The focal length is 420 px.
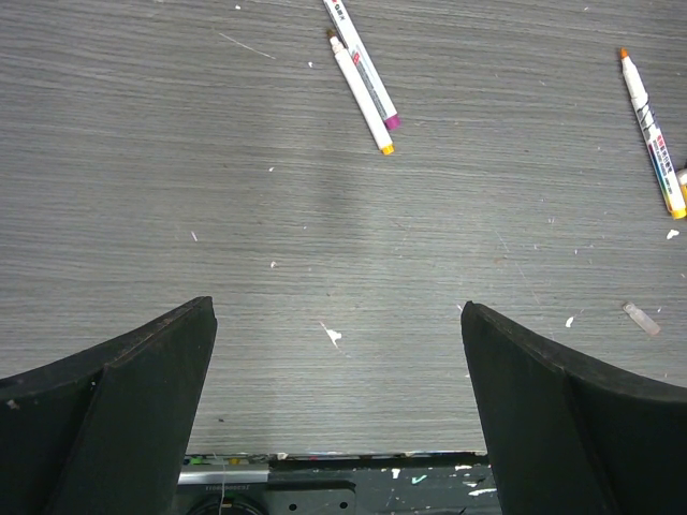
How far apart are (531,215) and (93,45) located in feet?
1.039

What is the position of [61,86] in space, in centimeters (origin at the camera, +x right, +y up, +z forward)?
(-17.6, 10.8, 26.0)

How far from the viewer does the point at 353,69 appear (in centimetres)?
27.2

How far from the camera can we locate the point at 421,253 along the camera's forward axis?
309 mm

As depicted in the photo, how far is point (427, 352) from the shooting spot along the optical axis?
325 mm

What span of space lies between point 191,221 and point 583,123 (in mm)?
289

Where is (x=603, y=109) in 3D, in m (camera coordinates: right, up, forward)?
(0.190, 0.109, 0.304)

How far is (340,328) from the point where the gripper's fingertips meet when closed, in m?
0.167

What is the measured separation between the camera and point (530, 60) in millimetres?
291

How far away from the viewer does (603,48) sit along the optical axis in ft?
0.970

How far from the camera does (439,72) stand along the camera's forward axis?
11.24 inches

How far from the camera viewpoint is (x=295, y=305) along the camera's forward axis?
0.305m

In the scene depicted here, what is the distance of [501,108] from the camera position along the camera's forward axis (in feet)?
0.969

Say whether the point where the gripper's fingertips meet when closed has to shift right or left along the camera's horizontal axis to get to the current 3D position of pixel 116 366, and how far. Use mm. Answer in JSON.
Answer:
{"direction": "left", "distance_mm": 44}

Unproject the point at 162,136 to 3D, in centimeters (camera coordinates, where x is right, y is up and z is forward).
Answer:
(-11.8, 8.0, 27.3)

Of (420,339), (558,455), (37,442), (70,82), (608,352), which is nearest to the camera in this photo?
(37,442)

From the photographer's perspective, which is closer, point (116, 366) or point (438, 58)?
point (116, 366)

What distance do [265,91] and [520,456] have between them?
25.3 centimetres

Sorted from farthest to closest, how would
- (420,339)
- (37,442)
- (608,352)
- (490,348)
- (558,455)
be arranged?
(608,352), (420,339), (490,348), (558,455), (37,442)

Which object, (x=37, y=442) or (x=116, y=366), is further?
(x=116, y=366)

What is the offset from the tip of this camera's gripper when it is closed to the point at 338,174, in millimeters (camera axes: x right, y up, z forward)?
(-1, 75, 141)

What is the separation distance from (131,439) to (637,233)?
36.9 centimetres

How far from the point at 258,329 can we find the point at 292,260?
0.057 meters

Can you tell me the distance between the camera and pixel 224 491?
32.1 cm

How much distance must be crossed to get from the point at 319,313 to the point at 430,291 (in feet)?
0.278

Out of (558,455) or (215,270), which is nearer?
(558,455)

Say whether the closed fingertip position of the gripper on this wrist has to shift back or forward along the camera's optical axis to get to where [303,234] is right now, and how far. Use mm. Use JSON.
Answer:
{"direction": "forward", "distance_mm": 146}
